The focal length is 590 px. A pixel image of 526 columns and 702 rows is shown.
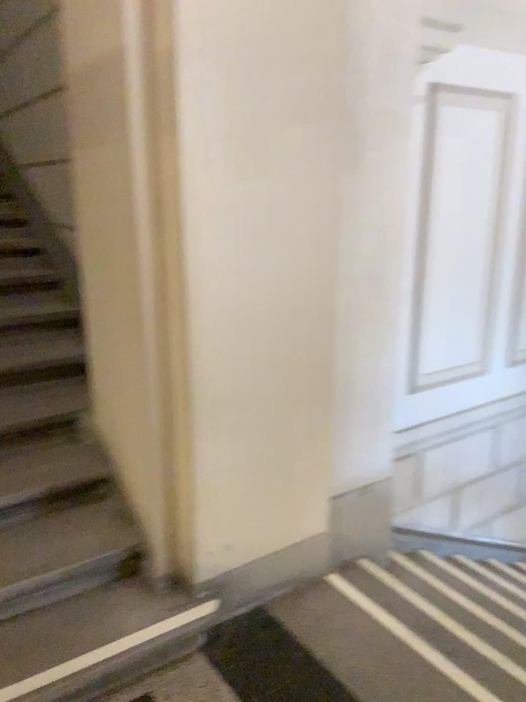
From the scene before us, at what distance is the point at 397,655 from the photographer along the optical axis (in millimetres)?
1850

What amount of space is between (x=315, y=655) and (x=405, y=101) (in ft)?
6.48

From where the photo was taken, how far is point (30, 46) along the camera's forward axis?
3127 mm

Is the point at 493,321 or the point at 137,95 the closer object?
the point at 137,95

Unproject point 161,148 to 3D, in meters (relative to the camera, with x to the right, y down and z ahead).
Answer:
(-0.28, -0.54, 1.58)

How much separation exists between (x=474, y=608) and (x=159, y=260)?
77.5 inches

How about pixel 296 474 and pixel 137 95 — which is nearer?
pixel 137 95

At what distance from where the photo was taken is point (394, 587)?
2436 millimetres

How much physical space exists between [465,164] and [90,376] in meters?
2.07

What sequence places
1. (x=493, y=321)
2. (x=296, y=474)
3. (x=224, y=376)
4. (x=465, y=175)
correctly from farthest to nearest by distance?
1. (x=493, y=321)
2. (x=465, y=175)
3. (x=296, y=474)
4. (x=224, y=376)

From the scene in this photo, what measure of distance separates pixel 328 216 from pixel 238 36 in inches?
24.9

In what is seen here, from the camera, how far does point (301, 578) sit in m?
2.22

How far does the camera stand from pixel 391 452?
3014mm

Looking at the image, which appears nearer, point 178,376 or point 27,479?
point 178,376

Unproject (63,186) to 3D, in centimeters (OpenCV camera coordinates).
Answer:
(-105, -85, 306)

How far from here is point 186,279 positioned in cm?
167

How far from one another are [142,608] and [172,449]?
20.9 inches

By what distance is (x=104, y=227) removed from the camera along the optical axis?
1.84 metres

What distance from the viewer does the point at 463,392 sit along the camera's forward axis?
10.8 feet

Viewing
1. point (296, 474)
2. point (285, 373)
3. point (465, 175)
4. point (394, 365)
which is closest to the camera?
point (285, 373)

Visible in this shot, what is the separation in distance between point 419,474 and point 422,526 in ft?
1.18

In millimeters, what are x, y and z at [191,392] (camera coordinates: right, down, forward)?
(-218, 130, 1765)

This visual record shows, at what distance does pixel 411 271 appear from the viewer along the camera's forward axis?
2.83m
